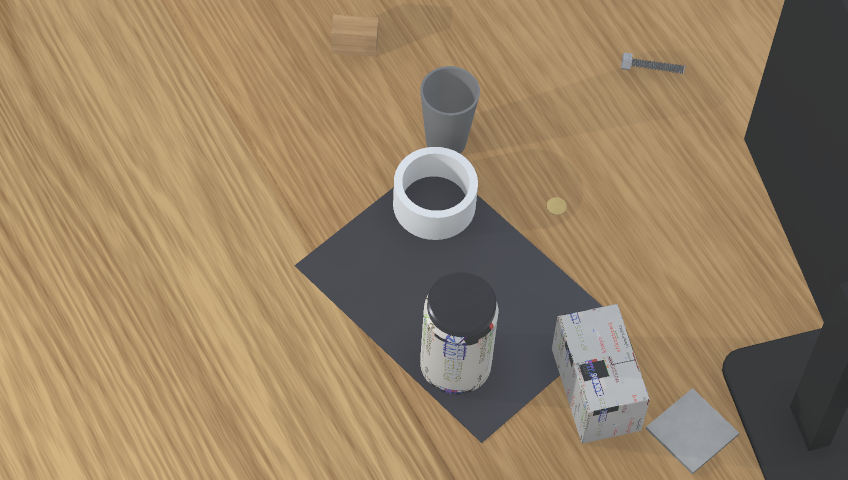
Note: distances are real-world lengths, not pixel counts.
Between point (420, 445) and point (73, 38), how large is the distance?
35.23 inches

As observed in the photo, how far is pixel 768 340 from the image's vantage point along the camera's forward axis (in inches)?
93.62

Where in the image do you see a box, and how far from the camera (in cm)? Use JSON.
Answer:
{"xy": [600, 373], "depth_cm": 226.2}

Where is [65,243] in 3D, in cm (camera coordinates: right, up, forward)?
(-53.8, -0.5, 321.6)

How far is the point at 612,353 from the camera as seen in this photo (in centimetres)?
227.5

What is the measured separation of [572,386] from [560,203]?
0.849 feet

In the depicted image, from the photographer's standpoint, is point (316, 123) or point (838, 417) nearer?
point (838, 417)

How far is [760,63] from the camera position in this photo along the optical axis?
2.571 meters

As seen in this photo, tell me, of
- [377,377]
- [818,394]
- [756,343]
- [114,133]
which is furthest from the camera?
[114,133]

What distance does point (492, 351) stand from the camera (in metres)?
2.292

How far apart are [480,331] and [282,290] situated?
1.007 metres

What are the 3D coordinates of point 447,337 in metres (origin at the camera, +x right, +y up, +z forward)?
(0.024, -0.101, 2.221)

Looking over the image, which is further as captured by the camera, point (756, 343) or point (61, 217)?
point (61, 217)

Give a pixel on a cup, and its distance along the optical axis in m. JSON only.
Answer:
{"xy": [448, 106], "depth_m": 2.479}

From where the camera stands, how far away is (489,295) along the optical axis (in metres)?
2.228

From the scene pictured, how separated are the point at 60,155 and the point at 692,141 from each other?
3.853 ft

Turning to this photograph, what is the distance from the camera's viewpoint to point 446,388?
2314mm

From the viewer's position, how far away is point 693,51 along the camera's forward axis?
101.46 inches

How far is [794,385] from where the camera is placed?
7.674 feet
